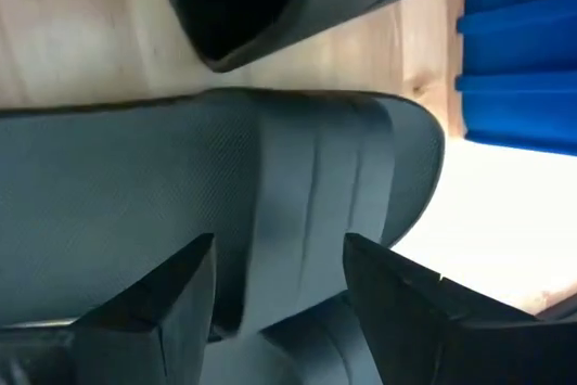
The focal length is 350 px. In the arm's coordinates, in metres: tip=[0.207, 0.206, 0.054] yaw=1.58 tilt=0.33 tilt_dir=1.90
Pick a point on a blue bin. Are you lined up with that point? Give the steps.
Blue bin: pixel (529, 85)
Where the gripper would land: (266, 225)
Gap right in the image ≈ 0.143 m
Gap up in the image ≈ 0.051 m
Image right, in the arm's axes = (cos(yaw), sin(yaw)) = (cos(1.58), sin(1.58)) = (-0.009, 1.000)
Image up, in the arm's axes = (-sin(yaw), cos(yaw)) = (-1.000, -0.009)
Move = gap right * image right + gap up * image up = 0.143 * (-0.009, 1.000) + 0.051 * (-1.000, -0.009) = (-0.052, 0.143) m
Target = tip + move = (0.207, 0.206) + (-0.052, 0.143) = (0.155, 0.349) m
Length of the move = sqrt((-0.052)^2 + 0.143^2) = 0.152 m
Lined up (within 0.02 m)? 0.152 >= 0.02, so no
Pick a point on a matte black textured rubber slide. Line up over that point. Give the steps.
Matte black textured rubber slide: pixel (62, 195)
Where the gripper would land: (266, 225)
Gap right in the image ≈ -0.071 m
Gap up in the image ≈ 0.010 m
Image right, in the arm's axes = (cos(yaw), sin(yaw)) = (cos(1.58), sin(1.58)) = (-0.009, 1.000)
Image up, in the arm's axes = (-sin(yaw), cos(yaw)) = (-1.000, -0.009)
Move = gap right * image right + gap up * image up = -0.071 * (-0.009, 1.000) + 0.010 * (-1.000, -0.009) = (-0.009, -0.071) m
Target = tip + move = (0.207, 0.206) + (-0.009, -0.071) = (0.198, 0.135) m
Length of the move = sqrt((-0.009)^2 + (-0.071)^2) = 0.072 m
Lined up to begin with (within 0.02 m)? 0.072 >= 0.02, so no
